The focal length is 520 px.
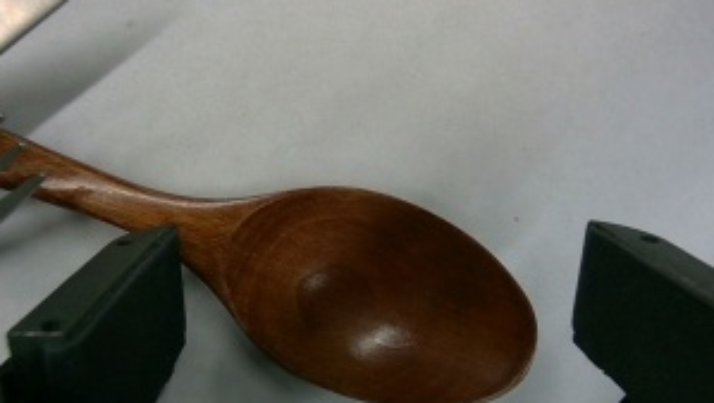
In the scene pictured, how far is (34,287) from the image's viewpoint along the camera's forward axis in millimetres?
100

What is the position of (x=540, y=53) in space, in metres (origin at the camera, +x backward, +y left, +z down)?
(-0.130, -0.045, -0.036)

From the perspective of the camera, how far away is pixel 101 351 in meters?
0.062

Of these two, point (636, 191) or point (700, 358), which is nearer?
point (700, 358)

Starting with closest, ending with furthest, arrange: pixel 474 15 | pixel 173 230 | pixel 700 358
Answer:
1. pixel 700 358
2. pixel 173 230
3. pixel 474 15

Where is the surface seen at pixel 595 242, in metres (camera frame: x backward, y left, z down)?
(-0.087, -0.039, 0.007)

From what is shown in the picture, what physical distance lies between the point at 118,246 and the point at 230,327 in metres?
0.039

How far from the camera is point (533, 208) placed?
0.421 ft

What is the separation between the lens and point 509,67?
0.128 m

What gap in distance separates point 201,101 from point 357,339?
0.196 feet

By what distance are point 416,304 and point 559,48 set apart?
0.074 meters

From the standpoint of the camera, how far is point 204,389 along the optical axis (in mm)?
108

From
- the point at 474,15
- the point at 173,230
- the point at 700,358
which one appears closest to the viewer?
the point at 700,358

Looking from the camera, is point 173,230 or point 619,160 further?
point 619,160

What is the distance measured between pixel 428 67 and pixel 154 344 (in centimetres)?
8.4

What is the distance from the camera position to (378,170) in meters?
0.119

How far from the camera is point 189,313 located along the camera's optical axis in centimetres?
10.8

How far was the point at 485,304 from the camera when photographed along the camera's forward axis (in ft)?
0.353

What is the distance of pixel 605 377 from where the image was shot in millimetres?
132

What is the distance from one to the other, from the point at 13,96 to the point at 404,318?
3.56 inches

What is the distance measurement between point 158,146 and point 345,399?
2.71 inches

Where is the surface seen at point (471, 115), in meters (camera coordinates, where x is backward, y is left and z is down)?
(-0.125, -0.027, -0.020)
